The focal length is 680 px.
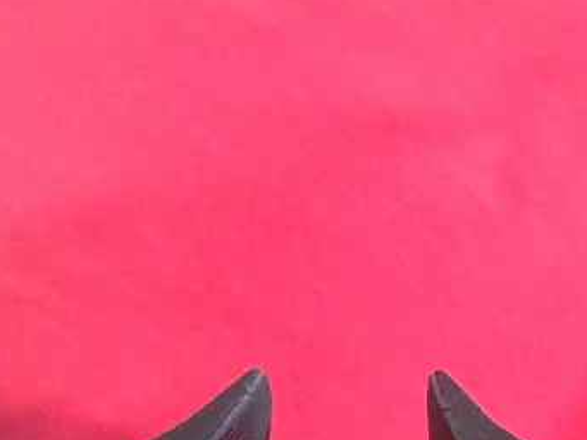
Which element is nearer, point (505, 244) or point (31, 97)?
point (31, 97)

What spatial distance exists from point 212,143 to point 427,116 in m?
0.09

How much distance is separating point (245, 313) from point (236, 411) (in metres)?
0.14

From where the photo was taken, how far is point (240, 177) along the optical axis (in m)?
0.26

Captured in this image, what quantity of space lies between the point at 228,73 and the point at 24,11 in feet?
0.22

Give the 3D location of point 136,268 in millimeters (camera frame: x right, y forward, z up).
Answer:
(-54, 244, -18)

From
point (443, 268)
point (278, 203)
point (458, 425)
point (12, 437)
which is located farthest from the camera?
point (443, 268)

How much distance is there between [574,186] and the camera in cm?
30.5

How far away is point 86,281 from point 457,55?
0.17 meters

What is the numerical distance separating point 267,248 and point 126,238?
0.05 metres

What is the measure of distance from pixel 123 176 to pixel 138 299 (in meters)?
0.04

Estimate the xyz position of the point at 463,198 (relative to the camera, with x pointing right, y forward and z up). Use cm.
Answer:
(7.3, 28.7, 0.9)

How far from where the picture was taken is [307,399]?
262mm

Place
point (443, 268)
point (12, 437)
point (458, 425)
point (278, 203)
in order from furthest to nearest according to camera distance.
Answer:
point (443, 268)
point (278, 203)
point (12, 437)
point (458, 425)

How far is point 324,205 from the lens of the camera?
267 millimetres

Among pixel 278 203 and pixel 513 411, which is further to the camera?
pixel 513 411

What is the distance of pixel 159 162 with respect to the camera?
248 millimetres

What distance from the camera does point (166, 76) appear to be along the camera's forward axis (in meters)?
0.25

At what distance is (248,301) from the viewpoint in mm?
256

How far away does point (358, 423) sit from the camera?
10.57 inches

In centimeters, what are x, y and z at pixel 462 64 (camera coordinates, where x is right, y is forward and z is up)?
(7.2, 28.8, 6.6)

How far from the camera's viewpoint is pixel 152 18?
0.25 m

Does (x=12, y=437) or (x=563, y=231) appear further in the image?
(x=563, y=231)
